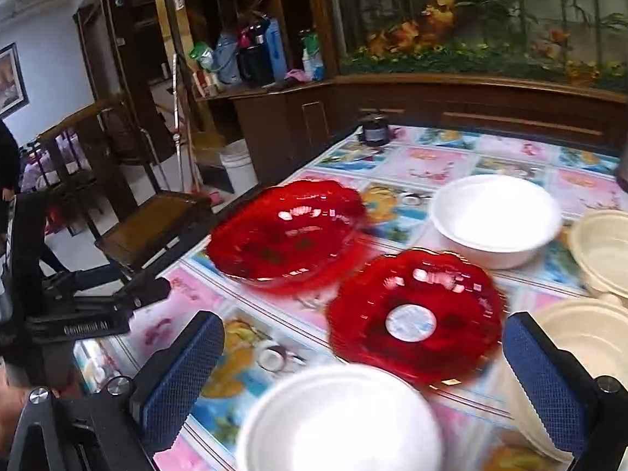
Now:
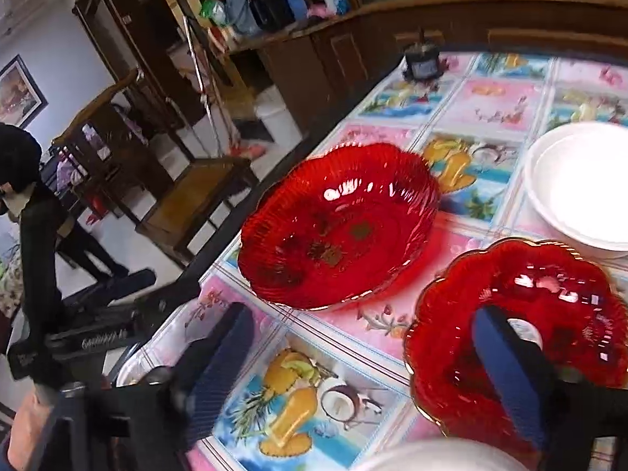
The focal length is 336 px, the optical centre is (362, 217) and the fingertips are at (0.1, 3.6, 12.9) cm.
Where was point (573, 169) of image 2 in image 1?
[474, 208]
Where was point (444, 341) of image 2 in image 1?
[358, 316]
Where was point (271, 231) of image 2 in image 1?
[233, 235]
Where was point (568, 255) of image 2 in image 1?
[459, 261]
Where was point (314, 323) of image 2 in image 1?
[258, 303]
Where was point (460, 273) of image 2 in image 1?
[373, 270]
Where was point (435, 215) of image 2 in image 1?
[362, 237]
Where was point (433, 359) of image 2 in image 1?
[348, 327]
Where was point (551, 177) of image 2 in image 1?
[453, 208]
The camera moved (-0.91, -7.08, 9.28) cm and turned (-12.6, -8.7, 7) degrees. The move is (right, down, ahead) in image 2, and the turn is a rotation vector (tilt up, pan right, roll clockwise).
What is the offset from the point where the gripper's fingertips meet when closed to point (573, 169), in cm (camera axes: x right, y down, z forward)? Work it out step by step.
Match in image 1: (474, 208)
Lens distortion: too large to triangulate
Depth by eye ≈ 27.5 cm
Right of the camera ≈ 20.3 cm
Down from the camera ≈ -4.6 cm
Offset = (right, down, depth) - fingertips = (20.3, -4.6, 27.5) - (0.1, 3.6, 12.9) = (20.2, -8.2, 14.6) cm
Is that point where the fingertips would close? no
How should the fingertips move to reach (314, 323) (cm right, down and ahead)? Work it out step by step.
Match in image 1: (258, 303)
Lens distortion: small
Without the rotation = (258, 303) rotated by (12.6, 8.7, -7) degrees = (320, 234)
Parallax in y = 234 - 323 = -89 px
Pixels from centre = 234 - 217 = 17 px
Depth = (focal length · move down - pixels from centre · move ahead) / parallax = (336 · (-7.08) - 17 · 9.28) / (-89) = (-2378.88 - 157.76) / (-89) = -2536.64 / (-89) = 28.5 cm
Right of the camera ≈ -4.3 cm
Down from the camera ≈ 9.5 cm
Offset = (right, down, depth) - fingertips = (-4.3, 9.5, 28.5) - (0.1, 3.6, 12.9) = (-4.4, 5.9, 15.6) cm
Is that point where the fingertips would close? no
